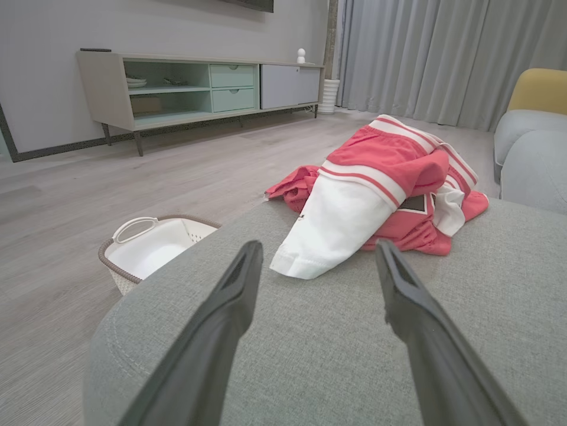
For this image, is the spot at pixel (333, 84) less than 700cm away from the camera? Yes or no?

Yes.

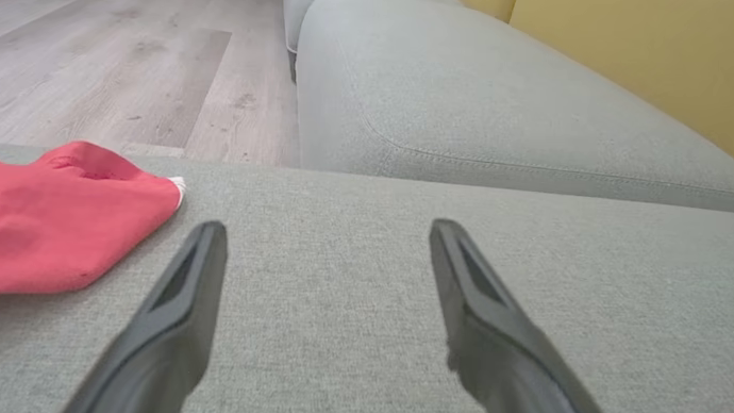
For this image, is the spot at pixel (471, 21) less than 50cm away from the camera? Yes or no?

No.

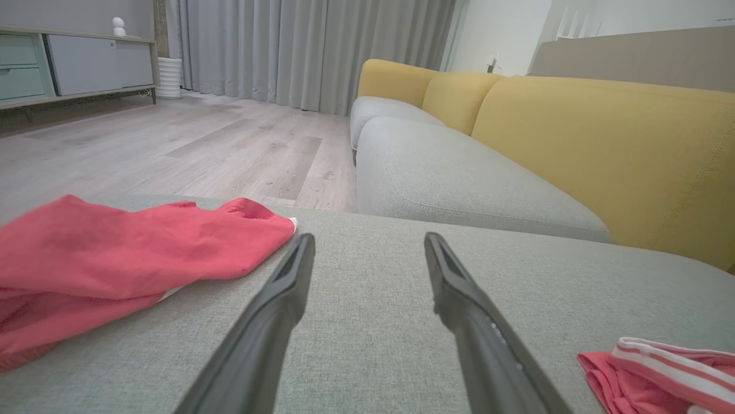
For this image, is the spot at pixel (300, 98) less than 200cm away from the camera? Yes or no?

No.

